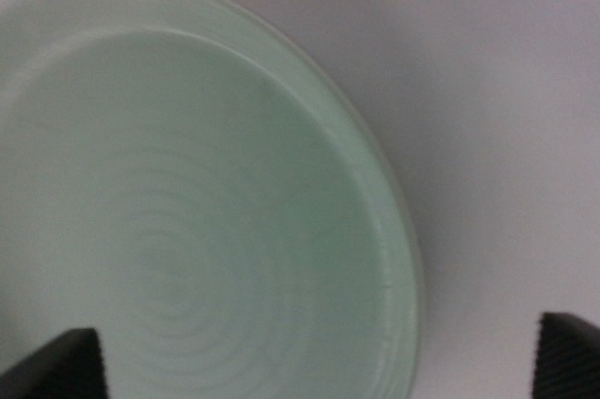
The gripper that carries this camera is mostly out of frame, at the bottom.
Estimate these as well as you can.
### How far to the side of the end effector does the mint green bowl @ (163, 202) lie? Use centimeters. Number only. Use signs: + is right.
-5.7

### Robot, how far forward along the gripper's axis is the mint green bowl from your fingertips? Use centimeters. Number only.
10.4

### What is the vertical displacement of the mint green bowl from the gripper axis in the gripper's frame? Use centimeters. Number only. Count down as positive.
-0.8

